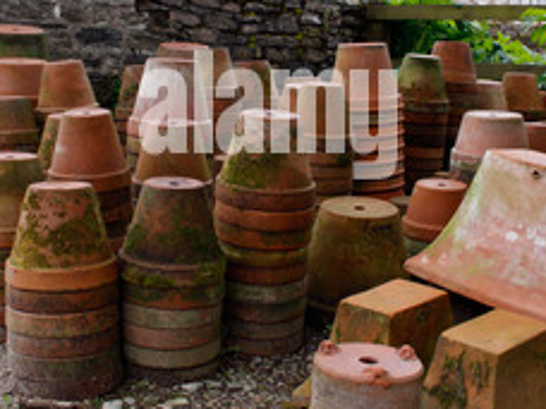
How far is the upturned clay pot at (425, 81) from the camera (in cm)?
442.4
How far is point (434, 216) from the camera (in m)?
3.37
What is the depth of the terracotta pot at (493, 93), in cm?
461.7
